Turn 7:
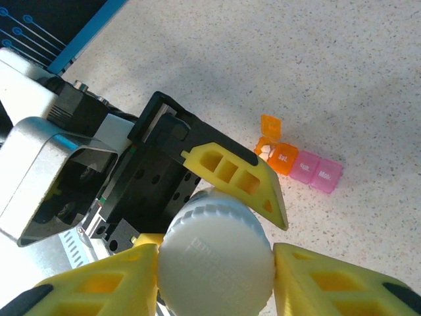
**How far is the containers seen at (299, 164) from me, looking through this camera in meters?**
Along the camera's viewing axis, the containers seen at (299, 164) are 0.335 meters out.

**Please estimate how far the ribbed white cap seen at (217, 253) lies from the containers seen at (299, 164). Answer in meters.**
From the ribbed white cap seen at (217, 253) to the containers seen at (299, 164) it is 0.276 meters.

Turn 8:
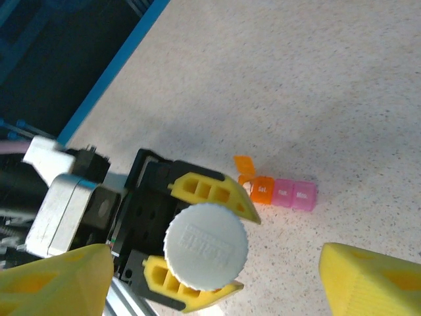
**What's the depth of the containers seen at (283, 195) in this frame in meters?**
Relative to the camera, the containers seen at (283, 195) sit at a depth of 0.364 meters.

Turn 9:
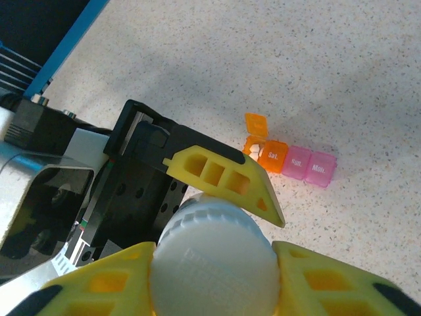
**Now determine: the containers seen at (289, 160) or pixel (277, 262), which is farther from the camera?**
Of the containers seen at (289, 160) and pixel (277, 262), the camera is farther from the containers seen at (289, 160).

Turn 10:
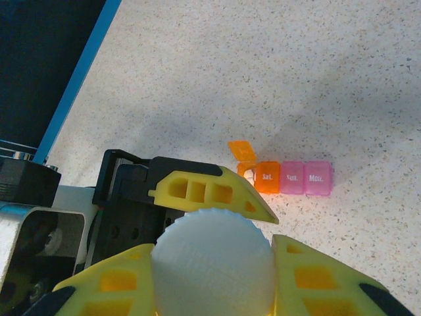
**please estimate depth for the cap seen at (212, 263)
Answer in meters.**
The camera is separated from the cap seen at (212, 263) by 0.074 meters.

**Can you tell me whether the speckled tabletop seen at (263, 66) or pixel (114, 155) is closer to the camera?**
Looking at the speckled tabletop seen at (263, 66) and pixel (114, 155), what sits nearer the lens is pixel (114, 155).

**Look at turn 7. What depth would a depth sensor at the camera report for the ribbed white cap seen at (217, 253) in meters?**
From the lens, the ribbed white cap seen at (217, 253) is about 0.084 meters away.

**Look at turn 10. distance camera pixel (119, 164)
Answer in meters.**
Along the camera's viewing axis, pixel (119, 164) is 0.155 meters out.

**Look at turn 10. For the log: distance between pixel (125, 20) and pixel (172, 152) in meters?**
distance from pixel (125, 20) to pixel (172, 152) is roughly 0.368 meters

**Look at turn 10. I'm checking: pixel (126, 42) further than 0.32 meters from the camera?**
Yes

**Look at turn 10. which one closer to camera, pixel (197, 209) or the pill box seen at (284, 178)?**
In the depth comparison of pixel (197, 209) and the pill box seen at (284, 178), the closer one is pixel (197, 209).

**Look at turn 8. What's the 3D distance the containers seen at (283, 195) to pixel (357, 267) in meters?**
The distance from the containers seen at (283, 195) to pixel (357, 267) is 0.300 meters.

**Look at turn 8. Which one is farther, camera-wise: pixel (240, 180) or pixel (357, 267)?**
Checking pixel (240, 180) against pixel (357, 267), the farther from the camera turns out to be pixel (240, 180).

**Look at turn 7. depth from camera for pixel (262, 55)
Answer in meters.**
Pixel (262, 55) lies at roughly 0.420 meters from the camera.

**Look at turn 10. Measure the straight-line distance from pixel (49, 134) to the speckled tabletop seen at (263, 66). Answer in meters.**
The real-world distance between pixel (49, 134) and the speckled tabletop seen at (263, 66) is approximately 0.562 meters.

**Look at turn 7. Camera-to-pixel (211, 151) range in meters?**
The distance between the lens and pixel (211, 151) is 0.135 meters.

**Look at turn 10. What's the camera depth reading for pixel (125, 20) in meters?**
The distance from the camera to pixel (125, 20) is 0.584 meters.

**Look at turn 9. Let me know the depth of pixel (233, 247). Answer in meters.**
By my estimate, pixel (233, 247) is 0.075 meters from the camera.

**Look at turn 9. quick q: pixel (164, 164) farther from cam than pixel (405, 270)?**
No

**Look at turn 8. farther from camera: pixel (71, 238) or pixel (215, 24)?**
Of pixel (71, 238) and pixel (215, 24), the one farther from the camera is pixel (215, 24).

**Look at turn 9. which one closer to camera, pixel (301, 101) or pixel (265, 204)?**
Comparing pixel (301, 101) with pixel (265, 204), the nearer to the camera is pixel (265, 204).

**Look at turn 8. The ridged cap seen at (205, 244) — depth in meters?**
The distance between the lens and the ridged cap seen at (205, 244) is 0.122 meters.

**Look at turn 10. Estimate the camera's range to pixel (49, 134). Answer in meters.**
Pixel (49, 134) is at a depth of 0.649 meters.

